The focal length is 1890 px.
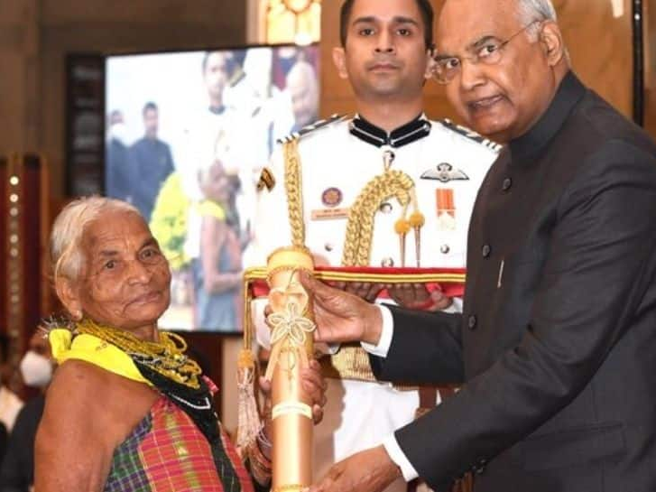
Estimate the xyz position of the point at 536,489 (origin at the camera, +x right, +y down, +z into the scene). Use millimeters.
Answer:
(398, 465, 3612)

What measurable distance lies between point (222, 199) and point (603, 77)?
10.8 feet

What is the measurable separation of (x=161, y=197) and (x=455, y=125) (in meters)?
5.31

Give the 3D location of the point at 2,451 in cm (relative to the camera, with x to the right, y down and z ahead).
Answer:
(-167, 106, 977)

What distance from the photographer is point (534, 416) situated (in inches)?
139

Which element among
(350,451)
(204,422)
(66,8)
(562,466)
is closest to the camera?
(562,466)

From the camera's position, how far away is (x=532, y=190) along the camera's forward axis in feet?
12.2

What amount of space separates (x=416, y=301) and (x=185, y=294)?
560cm

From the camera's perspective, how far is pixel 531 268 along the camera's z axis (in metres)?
3.65

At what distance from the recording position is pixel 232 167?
34.0 feet

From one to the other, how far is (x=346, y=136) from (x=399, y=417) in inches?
33.1

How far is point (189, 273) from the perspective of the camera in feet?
34.2

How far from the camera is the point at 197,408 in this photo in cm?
427

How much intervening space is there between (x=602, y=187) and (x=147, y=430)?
1215 millimetres

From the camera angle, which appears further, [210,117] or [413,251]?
[210,117]

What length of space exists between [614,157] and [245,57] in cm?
685

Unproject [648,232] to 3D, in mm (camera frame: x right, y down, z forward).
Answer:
(598, -25, 3524)

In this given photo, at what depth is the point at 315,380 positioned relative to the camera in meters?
3.78

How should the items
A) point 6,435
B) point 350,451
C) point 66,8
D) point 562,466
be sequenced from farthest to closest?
1. point 66,8
2. point 6,435
3. point 350,451
4. point 562,466

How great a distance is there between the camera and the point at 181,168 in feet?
34.8

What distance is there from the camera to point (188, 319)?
1045 cm

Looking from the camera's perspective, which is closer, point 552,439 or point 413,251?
point 552,439
